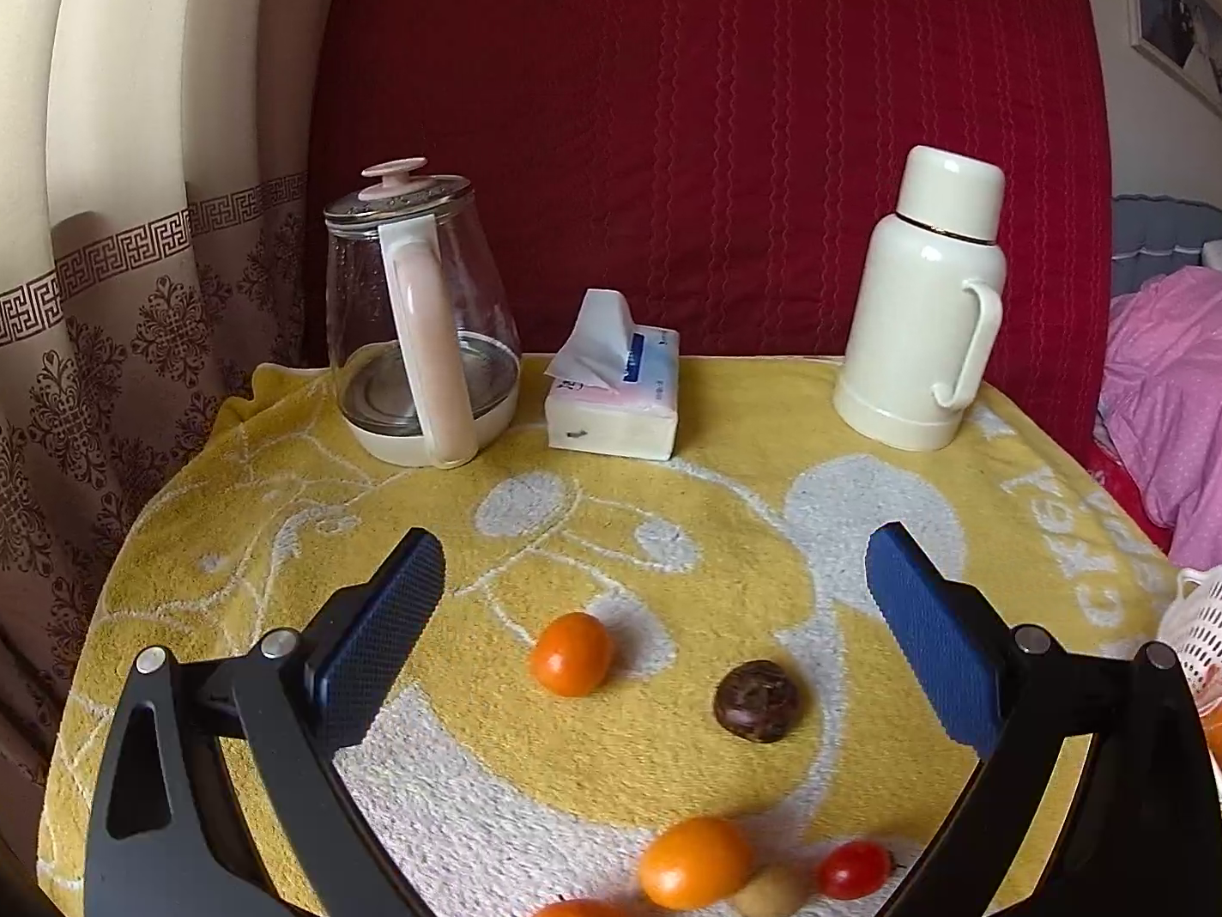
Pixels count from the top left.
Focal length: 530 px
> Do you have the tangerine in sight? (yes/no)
Yes.
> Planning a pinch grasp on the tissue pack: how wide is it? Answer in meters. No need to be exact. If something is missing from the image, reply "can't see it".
0.10
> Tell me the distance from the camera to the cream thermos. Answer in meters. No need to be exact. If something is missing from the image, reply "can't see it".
0.36
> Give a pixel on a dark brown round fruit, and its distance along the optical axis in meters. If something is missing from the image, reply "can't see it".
(x=757, y=700), 0.20 metres
